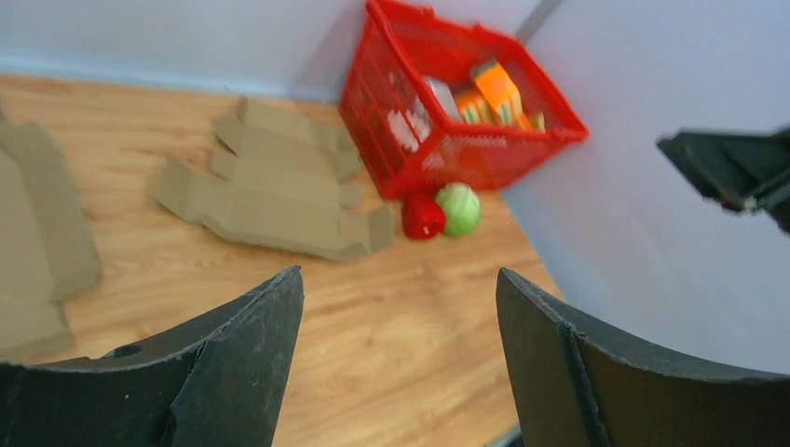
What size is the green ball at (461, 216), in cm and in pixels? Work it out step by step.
Real span ≈ 10.1 cm
Edges: (452, 184), (467, 234)
Span in pixels = sqrt((467 - 452)^2 + (234 - 184)^2) = 52 px
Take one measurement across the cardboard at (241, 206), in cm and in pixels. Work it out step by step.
Real span ≈ 36.8 cm
Edges: (158, 188), (393, 241)
Span in pixels = sqrt((393 - 158)^2 + (241 - 188)^2) = 241 px
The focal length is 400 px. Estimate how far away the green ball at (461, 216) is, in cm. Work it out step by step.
Distance from the camera = focal length * real span / span in pixels = 400 * 10.1 / 52 = 77.7 cm
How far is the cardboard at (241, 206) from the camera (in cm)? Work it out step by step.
Distance from the camera = focal length * real span / span in pixels = 400 * 36.8 / 241 = 61.1 cm
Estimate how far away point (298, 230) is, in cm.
64.0
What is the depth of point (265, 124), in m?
0.730
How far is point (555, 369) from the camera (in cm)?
9.1
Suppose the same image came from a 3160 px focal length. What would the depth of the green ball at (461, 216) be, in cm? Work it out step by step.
Distance from the camera = focal length * real span / span in pixels = 3160 * 10.1 / 52 = 613.8 cm
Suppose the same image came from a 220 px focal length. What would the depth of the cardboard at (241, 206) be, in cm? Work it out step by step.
Distance from the camera = focal length * real span / span in pixels = 220 * 36.8 / 241 = 33.6 cm
